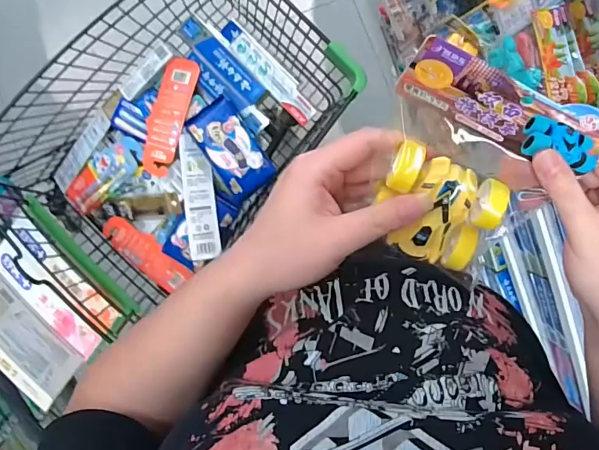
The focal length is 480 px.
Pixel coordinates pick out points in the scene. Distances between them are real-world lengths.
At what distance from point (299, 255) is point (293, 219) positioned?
0.89 inches

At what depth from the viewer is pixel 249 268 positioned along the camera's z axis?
314mm

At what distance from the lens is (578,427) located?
0.834 ft

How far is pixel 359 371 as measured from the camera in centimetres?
32.4

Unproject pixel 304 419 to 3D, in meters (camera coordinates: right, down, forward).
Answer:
(-0.002, 0.109, 0.257)

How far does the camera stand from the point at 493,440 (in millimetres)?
243

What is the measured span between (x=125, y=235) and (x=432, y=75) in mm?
914

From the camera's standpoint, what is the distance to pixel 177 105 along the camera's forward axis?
2.957 ft

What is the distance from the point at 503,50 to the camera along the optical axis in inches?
21.15

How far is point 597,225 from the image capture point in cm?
24.9

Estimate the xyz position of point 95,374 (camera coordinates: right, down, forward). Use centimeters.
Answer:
(-16.5, 11.5, 34.3)

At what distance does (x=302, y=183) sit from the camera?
308 mm

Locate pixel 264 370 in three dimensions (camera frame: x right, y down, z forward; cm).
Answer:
(-2.8, 10.1, 32.9)

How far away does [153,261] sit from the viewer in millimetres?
1048
